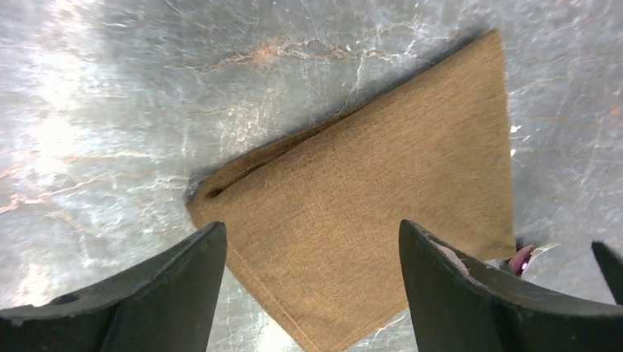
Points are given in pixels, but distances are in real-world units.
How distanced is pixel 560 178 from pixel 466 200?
13.9cm

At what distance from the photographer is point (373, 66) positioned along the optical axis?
0.753ft

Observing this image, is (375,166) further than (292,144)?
Yes

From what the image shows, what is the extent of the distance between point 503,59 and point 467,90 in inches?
1.38

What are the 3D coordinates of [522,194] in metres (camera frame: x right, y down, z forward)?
(0.216, 0.019, 0.362)

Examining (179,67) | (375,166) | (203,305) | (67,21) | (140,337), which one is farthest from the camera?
(375,166)

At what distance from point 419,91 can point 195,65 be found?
13.7 centimetres

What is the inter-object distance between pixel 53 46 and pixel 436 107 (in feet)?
0.717

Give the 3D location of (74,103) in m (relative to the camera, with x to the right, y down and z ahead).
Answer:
(-0.116, -0.036, 0.177)

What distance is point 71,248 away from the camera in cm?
21.0

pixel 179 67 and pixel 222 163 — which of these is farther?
pixel 222 163

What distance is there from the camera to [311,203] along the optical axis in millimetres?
248

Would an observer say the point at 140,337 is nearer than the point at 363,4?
Yes

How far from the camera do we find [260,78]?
20.6cm

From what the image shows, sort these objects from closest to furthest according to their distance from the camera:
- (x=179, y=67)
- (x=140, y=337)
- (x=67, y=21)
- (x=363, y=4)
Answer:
(x=140, y=337) → (x=67, y=21) → (x=179, y=67) → (x=363, y=4)

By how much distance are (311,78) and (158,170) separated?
0.105 m

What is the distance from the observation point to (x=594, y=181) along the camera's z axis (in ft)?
1.336

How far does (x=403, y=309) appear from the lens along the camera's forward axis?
37.0cm

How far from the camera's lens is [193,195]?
224 mm

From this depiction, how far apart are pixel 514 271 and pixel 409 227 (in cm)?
35.7

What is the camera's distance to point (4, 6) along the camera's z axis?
0.151 m

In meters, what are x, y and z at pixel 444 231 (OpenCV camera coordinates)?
(0.124, 0.051, 0.331)

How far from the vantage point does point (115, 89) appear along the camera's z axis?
18.1 cm
